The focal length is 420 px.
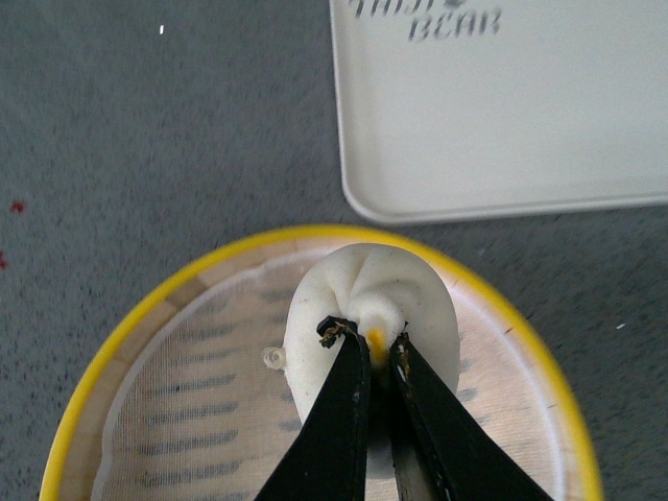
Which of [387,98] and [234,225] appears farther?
[387,98]

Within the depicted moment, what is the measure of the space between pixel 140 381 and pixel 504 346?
6.97 inches

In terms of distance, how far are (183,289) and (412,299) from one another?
139mm

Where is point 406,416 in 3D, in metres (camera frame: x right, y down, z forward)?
(0.013, 0.029, 0.075)

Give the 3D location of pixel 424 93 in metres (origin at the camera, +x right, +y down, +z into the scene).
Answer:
(0.071, -0.128, 0.325)

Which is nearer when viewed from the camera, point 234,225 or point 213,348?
point 213,348

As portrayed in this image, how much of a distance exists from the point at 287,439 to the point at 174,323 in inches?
3.23

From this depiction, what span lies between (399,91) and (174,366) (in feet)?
0.838

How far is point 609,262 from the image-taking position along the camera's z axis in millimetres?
257

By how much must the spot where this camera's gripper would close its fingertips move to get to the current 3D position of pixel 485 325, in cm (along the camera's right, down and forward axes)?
(6.3, 1.1, 9.5)

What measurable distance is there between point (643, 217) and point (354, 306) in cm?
26.3

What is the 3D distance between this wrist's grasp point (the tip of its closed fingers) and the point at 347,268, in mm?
20

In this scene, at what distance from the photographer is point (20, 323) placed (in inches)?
10.45

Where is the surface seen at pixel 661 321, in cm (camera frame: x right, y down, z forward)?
(19.1, 3.8, 24.0)

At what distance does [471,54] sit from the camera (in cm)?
34.4

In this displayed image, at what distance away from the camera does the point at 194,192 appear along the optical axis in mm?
294

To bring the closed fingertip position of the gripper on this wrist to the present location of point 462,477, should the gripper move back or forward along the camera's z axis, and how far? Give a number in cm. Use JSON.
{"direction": "back", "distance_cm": 4.3}

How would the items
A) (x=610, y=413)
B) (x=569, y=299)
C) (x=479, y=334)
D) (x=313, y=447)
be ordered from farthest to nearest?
(x=569, y=299) > (x=610, y=413) > (x=479, y=334) > (x=313, y=447)

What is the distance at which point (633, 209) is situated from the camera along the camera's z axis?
0.271m

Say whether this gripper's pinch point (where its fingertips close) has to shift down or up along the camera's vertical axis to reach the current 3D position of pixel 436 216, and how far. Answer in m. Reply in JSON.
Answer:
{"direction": "up", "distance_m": 0.047}

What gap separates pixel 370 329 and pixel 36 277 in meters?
0.280

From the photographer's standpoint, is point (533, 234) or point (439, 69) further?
point (439, 69)

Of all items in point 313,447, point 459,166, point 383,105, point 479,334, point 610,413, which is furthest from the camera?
point 383,105

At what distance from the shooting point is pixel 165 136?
1.059 ft

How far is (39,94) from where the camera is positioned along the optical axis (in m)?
0.360

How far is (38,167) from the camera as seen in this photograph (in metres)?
0.322

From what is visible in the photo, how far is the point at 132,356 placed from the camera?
202 millimetres
